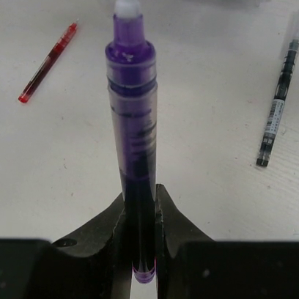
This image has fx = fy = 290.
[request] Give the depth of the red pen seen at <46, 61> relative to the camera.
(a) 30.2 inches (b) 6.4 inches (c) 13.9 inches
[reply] c
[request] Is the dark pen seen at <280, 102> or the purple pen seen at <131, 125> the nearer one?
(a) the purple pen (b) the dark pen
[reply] a
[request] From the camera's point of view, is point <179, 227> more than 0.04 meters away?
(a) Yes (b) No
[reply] a
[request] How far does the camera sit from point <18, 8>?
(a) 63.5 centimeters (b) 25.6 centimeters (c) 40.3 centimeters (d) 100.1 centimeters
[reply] c
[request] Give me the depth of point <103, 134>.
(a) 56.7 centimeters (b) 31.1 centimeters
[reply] b
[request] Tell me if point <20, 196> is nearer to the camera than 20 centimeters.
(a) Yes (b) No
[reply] b
